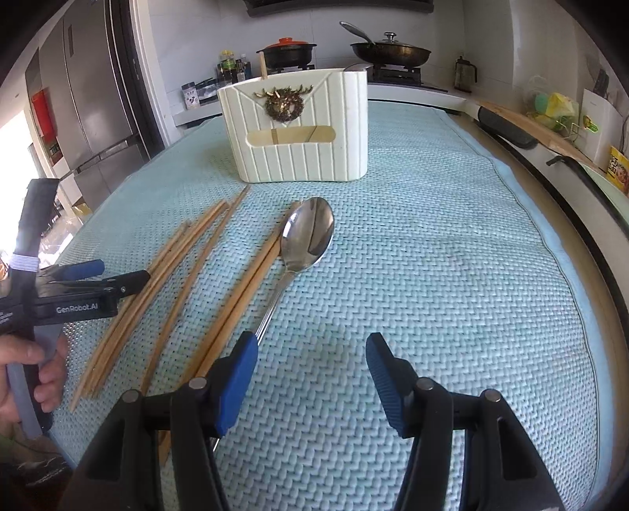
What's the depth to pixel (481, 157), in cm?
~28.7 cm
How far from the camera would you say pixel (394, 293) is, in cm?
~15.7 cm
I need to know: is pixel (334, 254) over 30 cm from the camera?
no
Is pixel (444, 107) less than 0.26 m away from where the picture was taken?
no
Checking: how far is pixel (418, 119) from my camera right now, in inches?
~17.7 in
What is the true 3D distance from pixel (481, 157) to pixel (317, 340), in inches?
~15.2 in
